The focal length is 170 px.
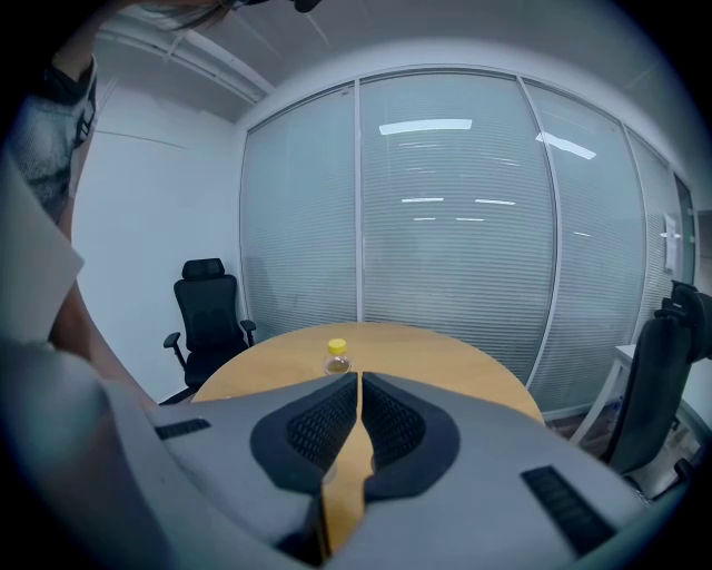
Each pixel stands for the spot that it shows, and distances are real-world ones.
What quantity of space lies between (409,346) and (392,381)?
2.080 ft

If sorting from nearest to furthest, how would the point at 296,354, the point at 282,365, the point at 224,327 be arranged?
1. the point at 282,365
2. the point at 296,354
3. the point at 224,327

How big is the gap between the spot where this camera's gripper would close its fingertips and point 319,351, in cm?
58.3

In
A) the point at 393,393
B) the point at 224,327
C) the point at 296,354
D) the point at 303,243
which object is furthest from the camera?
the point at 224,327

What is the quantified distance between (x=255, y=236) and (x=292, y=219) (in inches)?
15.97

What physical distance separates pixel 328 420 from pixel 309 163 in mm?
1278

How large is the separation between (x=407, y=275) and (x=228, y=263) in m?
1.581

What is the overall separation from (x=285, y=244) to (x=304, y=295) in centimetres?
38.3

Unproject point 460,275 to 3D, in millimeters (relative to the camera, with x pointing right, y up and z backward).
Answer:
(513, 65, -770)

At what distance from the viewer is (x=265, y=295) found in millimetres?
1254

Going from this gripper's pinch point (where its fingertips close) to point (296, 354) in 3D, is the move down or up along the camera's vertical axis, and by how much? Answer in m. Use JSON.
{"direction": "down", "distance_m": 0.201}

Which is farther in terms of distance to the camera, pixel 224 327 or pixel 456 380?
pixel 224 327

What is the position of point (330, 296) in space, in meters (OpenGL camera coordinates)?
(-0.169, -0.052, -1.043)

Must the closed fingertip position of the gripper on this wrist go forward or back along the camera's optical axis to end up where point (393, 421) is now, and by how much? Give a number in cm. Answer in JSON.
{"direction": "back", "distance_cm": 3.7}

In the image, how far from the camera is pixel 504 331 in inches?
28.36

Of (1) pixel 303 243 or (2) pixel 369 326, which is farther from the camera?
(1) pixel 303 243

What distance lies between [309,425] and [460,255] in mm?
901

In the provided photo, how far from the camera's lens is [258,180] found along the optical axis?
43.42 inches

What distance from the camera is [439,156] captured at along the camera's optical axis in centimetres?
69.1

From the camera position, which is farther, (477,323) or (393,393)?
(477,323)

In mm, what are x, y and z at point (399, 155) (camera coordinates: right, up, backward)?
(227, 721, -758)

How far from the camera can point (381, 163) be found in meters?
0.800

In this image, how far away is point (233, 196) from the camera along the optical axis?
1.213 metres

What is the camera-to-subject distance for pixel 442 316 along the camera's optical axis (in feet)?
2.731

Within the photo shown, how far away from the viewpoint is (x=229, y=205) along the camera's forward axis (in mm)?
1287

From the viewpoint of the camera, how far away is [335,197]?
921mm

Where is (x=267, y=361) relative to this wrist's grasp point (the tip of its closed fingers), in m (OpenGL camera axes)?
(-0.323, -0.213, -0.439)
